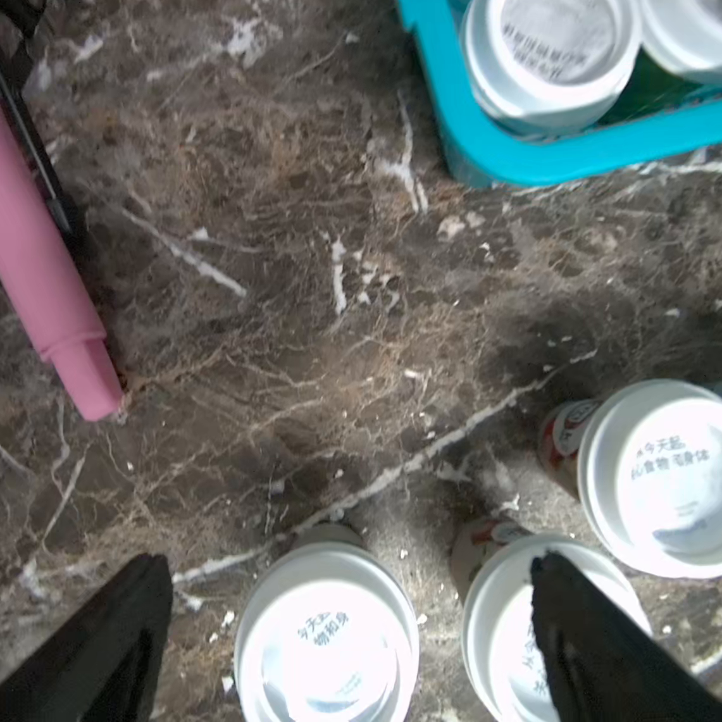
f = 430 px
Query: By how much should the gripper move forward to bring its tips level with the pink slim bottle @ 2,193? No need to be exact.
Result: approximately 0.15 meters
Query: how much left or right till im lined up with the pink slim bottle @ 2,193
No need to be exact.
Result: left 0.17 meters
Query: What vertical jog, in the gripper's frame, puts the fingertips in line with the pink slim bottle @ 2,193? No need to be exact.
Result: up 0.05 meters
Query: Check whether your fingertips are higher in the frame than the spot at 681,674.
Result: yes
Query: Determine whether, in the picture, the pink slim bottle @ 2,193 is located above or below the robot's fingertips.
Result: above
